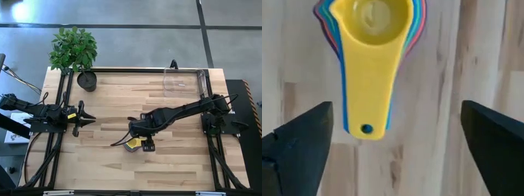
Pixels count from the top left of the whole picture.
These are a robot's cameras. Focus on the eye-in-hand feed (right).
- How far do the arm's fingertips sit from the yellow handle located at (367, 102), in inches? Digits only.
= 3.1
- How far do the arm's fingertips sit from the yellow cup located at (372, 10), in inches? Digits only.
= 3.8
